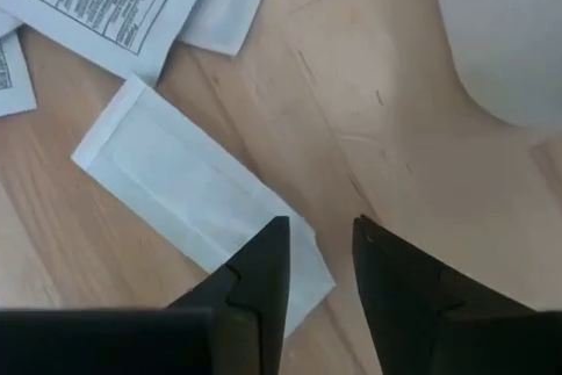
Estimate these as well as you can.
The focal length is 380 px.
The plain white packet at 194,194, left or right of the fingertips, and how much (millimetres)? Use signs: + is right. -41
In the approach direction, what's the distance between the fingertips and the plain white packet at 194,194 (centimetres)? 1.1
